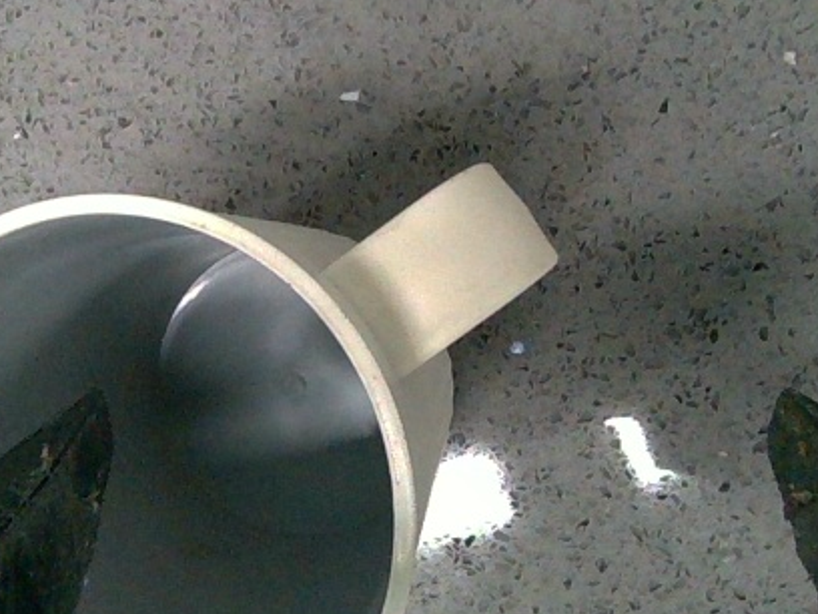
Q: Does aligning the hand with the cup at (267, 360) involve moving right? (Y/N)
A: N.
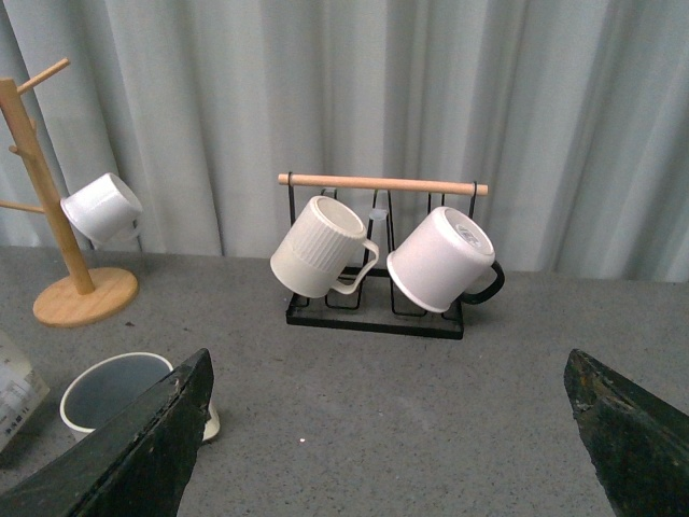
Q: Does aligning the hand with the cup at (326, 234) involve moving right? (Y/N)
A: N.
